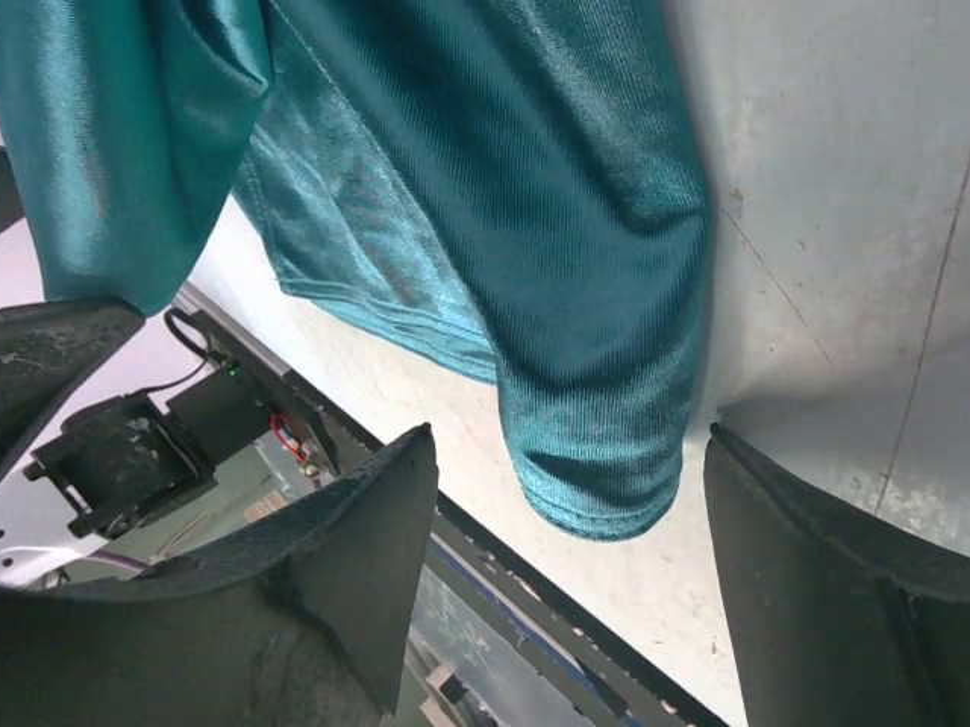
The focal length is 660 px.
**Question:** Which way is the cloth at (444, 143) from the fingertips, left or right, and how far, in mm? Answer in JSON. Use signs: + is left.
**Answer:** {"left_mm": 22}

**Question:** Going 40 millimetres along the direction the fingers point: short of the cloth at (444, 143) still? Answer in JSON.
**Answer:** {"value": false}

